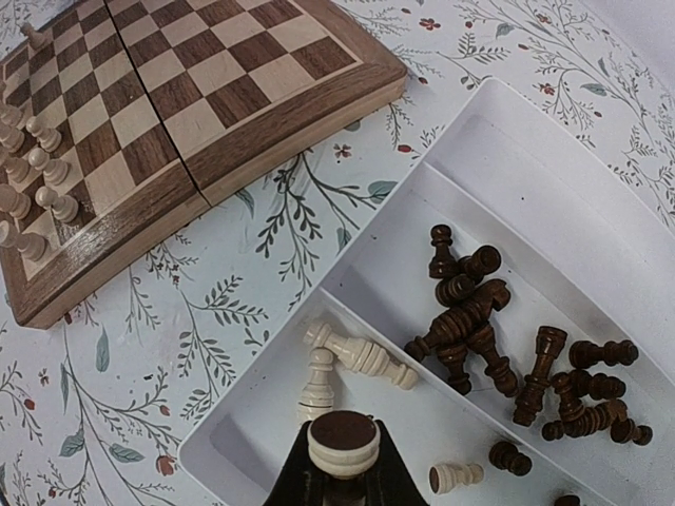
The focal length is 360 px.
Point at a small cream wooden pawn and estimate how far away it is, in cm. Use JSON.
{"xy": [362, 355], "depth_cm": 16.1}
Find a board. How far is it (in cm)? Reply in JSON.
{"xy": [176, 100], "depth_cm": 18.8}
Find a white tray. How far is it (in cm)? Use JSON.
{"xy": [586, 269], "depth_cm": 18.9}
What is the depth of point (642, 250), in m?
0.187
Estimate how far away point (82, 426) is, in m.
0.159
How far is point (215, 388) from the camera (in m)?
0.170
